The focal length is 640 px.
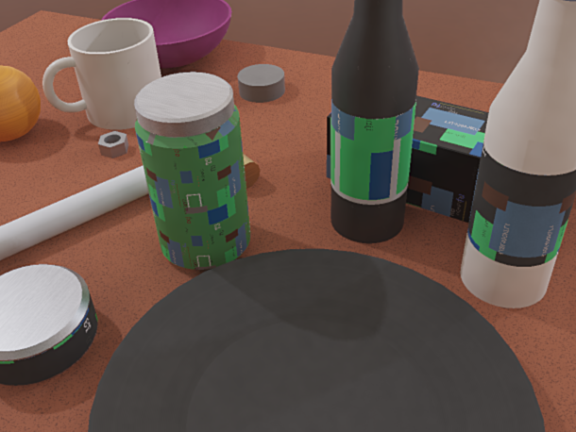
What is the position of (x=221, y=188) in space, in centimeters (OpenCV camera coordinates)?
(-4.7, -2.0, 44.4)

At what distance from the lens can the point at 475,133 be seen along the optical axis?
19.96 inches

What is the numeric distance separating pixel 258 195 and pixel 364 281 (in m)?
0.147

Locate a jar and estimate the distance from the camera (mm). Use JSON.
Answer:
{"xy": [194, 168], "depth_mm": 424}

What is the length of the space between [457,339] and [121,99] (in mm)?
403

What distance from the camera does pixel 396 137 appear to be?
1.473 feet

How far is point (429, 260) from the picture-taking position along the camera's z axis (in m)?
0.493

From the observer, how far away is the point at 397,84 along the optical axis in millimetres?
422

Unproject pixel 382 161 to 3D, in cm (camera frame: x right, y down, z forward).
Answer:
(6.8, -3.9, 45.9)

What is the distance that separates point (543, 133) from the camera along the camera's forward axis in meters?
0.365

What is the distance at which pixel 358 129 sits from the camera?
44.4 centimetres

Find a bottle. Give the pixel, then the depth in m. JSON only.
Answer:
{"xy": [374, 95], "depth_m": 0.424}

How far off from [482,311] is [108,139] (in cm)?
38.6

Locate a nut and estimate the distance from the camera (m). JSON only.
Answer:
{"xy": [113, 144], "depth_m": 0.609}

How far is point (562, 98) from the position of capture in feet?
1.171

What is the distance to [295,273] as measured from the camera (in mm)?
466

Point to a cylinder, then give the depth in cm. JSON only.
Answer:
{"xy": [262, 83], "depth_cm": 67.8}
